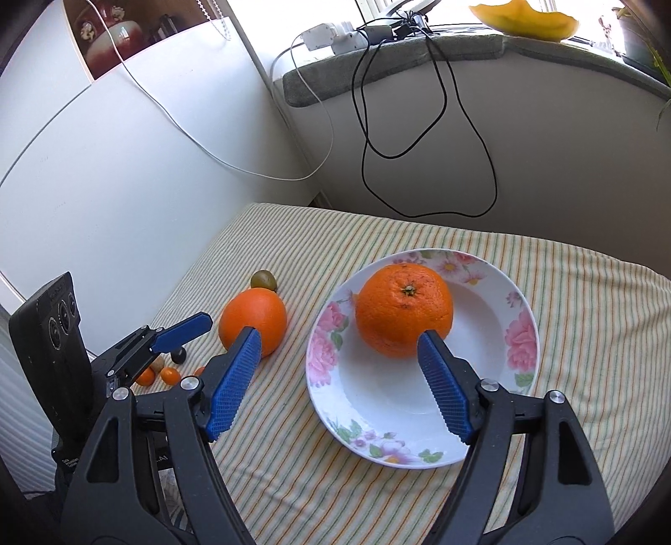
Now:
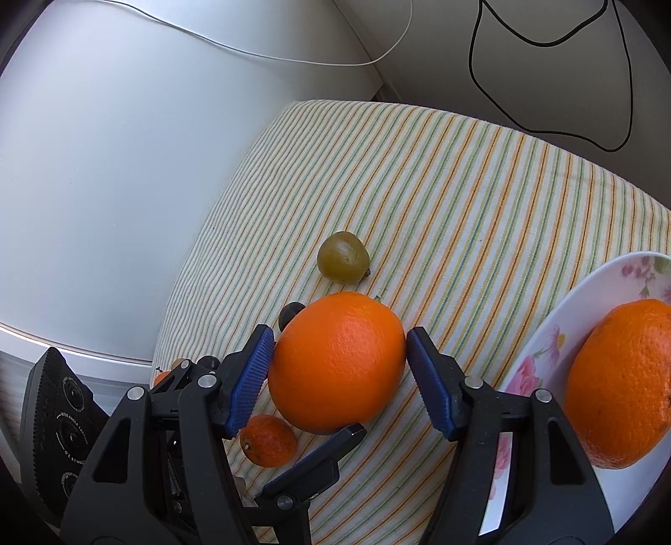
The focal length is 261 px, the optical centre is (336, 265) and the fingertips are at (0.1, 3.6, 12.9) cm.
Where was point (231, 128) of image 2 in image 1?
[211, 216]
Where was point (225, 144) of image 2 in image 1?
[206, 225]
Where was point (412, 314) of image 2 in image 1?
[295, 307]
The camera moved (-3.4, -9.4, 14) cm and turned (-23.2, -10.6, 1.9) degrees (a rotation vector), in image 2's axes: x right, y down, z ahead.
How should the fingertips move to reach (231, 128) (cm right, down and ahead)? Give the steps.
Match in image 1: (211, 216)
Lens distortion: too large to triangulate
Depth ≈ 25.9 cm
Right of the camera ≈ -12.4 cm
Down from the camera ≈ -16.2 cm
Offset = (right, down, depth) - fingertips = (-12.4, -16.2, 25.9) - (0.1, 3.6, 12.9) = (-12.5, -19.8, 13.0) cm
Between the fingers? no
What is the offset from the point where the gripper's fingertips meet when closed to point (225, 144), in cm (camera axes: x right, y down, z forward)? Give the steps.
Match in image 1: (206, 225)
Lens distortion: too large to triangulate
Depth ≈ 26.4 cm
Right of the camera ≈ -13.1 cm
Down from the camera ≈ -14.4 cm
Offset = (right, down, depth) - fingertips = (-13.1, -14.4, 26.4) - (0.1, 3.6, 12.9) = (-13.2, -18.0, 13.5) cm
Between the fingers? no
